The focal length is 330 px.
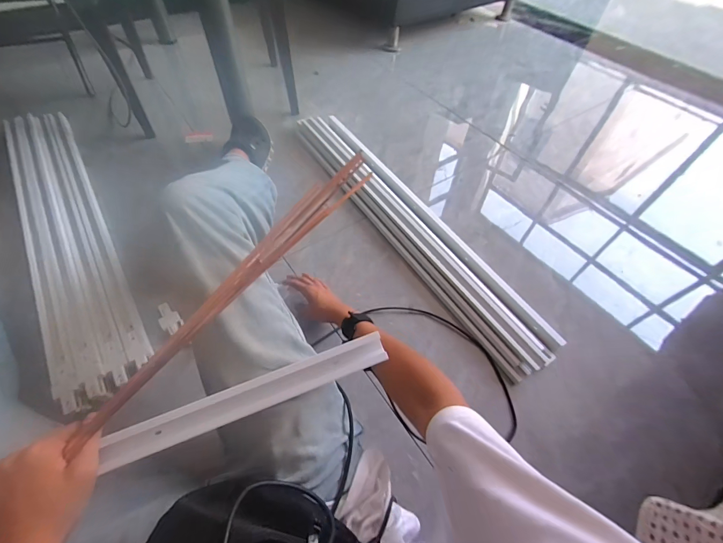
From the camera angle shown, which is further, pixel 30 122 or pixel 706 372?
pixel 30 122

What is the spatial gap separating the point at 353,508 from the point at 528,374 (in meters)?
0.41

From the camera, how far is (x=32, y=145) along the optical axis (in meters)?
0.91

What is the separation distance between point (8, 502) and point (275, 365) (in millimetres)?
250

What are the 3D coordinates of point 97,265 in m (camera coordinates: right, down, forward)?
(-0.563, -0.012, 0.709)

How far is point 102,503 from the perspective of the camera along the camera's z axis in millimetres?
365

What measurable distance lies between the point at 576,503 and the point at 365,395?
15.42 inches

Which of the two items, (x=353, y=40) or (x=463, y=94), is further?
(x=353, y=40)

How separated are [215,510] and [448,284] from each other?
551mm

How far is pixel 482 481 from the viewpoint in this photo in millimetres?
267

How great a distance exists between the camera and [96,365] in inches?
22.37

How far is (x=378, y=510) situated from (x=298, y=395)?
15.8cm

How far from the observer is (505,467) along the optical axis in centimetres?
27.1

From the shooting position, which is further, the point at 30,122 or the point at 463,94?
the point at 463,94

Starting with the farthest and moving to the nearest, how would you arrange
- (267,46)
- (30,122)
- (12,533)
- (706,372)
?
(267,46)
(30,122)
(706,372)
(12,533)

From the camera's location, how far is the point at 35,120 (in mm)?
976

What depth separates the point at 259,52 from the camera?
1.26 meters

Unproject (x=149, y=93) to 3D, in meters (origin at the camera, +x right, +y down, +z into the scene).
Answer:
(-0.744, -0.625, 1.168)

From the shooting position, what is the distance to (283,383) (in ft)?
1.23

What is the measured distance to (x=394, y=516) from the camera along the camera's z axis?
1.259ft

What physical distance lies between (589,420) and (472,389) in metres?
0.21

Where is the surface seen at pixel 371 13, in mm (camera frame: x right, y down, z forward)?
(43, -1121, 1442)

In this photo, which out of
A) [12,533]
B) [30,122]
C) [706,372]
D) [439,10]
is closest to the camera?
[12,533]
